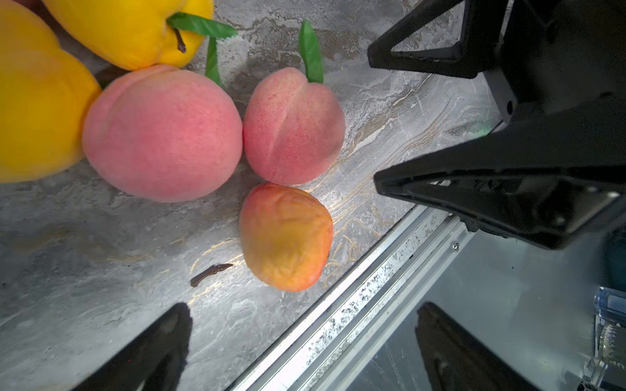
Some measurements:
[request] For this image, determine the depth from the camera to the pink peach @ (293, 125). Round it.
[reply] ~0.14 meters
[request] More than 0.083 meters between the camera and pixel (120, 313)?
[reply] yes
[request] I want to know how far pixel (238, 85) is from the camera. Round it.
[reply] ~0.19 meters
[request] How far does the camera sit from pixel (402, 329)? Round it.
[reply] ~0.28 meters
